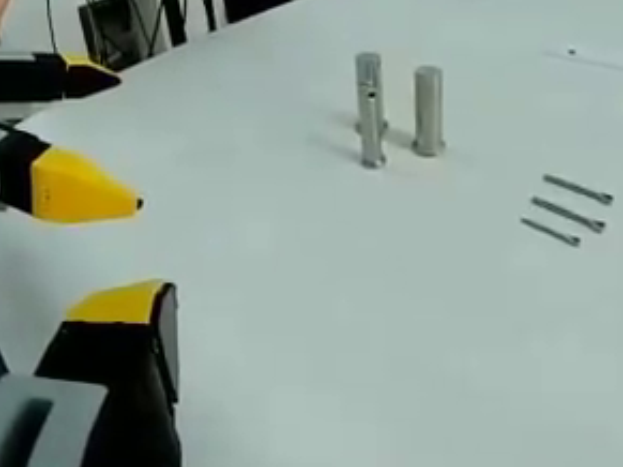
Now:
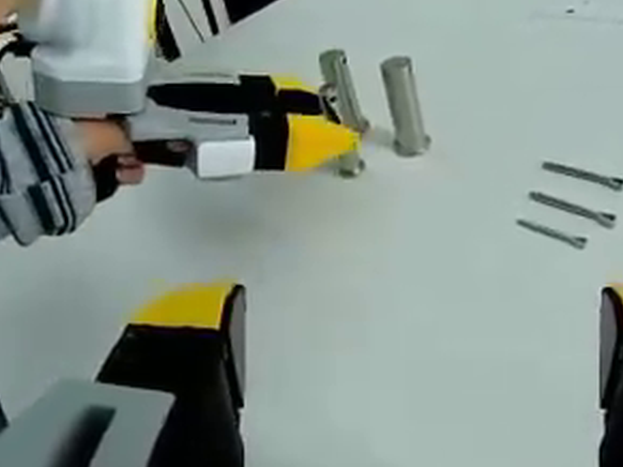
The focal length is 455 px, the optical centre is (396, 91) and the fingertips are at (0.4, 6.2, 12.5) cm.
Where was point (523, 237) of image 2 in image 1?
[525, 234]
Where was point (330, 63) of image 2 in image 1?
[366, 64]
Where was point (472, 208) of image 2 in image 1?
[479, 206]
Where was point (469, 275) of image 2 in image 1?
[479, 259]
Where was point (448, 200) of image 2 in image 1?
[461, 196]
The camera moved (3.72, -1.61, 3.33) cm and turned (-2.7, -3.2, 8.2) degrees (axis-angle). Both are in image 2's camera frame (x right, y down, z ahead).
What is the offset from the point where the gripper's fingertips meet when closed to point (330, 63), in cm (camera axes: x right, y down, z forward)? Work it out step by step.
Same point in image 1: (366, 64)
Lens distortion: small
Without the rotation = (366, 64) rotated by (2.7, 3.2, -8.2) degrees = (386, 45)
Disparity in x = 386 - 330 = 56 px
Pixels from centre = 386 - 396 = -10 px
Depth = (focal length * move right - pixels from centre * move ahead) / disparity = (455 * 3.72 - (-10) * 3.33) / 56 = (1692.6 - (-33.3)) / 56 = 1725.9 / 56 = 30.8 cm
Right of the camera = (x - centre x) * depth / focal length = (330 - 396) * 30.8 / 455 = -4.5 cm
Down from the camera = (y - centre y) * depth / focal length = (63 - 91) * 30.8 / 455 = -1.9 cm
From the fingertips = (right, down, depth) - fingertips = (-4.5, -1.9, 30.8) - (0.4, 6.2, 12.5) = (-4.9, -8.1, 18.3) cm
Between the fingers? no
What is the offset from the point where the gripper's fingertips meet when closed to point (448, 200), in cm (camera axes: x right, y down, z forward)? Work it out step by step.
Same point in image 1: (461, 196)
Lens distortion: small
Without the rotation = (461, 196) rotated by (2.7, 3.2, -8.2) degrees = (499, 163)
Disparity in x = 499 - 448 = 51 px
Pixels from centre = 499 - 396 = 103 px
Depth = (focal length * move right - pixels from centre * move ahead) / disparity = (455 * 3.72 - 103 * 3.33) / 51 = (1692.6 - 342.99) / 51 = 1349.61 / 51 = 26.5 cm
Right of the camera ~ 3.1 cm
Down from the camera ~ 6.5 cm
From the fingertips = (right, down, depth) - fingertips = (3.1, 6.5, 26.5) - (0.4, 6.2, 12.5) = (2.7, 0.3, 14.0) cm
Between the fingers? no
